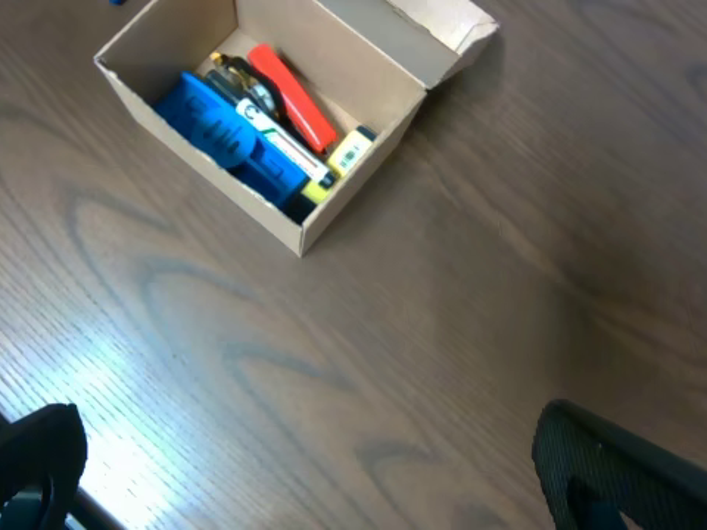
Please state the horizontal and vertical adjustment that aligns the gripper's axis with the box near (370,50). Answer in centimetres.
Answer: Right 4.4 cm and up 6.8 cm.
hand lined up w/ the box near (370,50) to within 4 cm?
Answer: no
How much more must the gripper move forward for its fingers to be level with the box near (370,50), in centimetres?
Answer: Approx. 29.9 cm.
